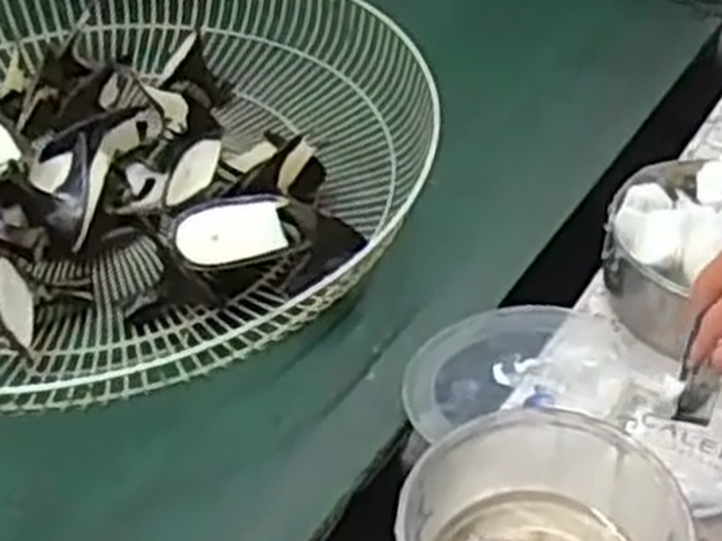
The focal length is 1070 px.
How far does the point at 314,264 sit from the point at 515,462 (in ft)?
0.590

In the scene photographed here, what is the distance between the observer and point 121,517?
542mm

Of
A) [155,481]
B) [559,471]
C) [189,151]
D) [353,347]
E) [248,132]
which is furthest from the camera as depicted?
[248,132]

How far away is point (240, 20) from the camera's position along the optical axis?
83.6 centimetres

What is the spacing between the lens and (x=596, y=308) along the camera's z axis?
0.603 metres

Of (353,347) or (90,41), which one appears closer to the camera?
(353,347)

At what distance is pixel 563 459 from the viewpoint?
1.608 feet

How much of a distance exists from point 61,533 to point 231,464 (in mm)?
88

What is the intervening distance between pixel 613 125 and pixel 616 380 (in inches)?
11.46

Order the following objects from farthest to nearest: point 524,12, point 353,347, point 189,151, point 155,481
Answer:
1. point 524,12
2. point 189,151
3. point 353,347
4. point 155,481

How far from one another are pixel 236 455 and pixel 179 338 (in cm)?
8.2

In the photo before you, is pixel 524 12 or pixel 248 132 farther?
pixel 524 12

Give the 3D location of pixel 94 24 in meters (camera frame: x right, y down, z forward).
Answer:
(-0.208, -0.193, 0.850)

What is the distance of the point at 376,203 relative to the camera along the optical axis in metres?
0.705

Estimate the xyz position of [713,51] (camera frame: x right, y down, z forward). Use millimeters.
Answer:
(295, -184, 873)

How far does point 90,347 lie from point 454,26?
394 mm

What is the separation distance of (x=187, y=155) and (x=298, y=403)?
0.191m

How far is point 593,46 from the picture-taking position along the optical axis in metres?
0.825

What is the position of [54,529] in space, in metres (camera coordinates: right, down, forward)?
(-0.146, 0.124, 0.532)

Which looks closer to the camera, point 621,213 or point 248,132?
point 621,213

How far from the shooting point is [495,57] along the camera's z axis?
0.822 meters

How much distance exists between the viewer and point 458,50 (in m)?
0.822

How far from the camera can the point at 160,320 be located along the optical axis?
61.8 cm
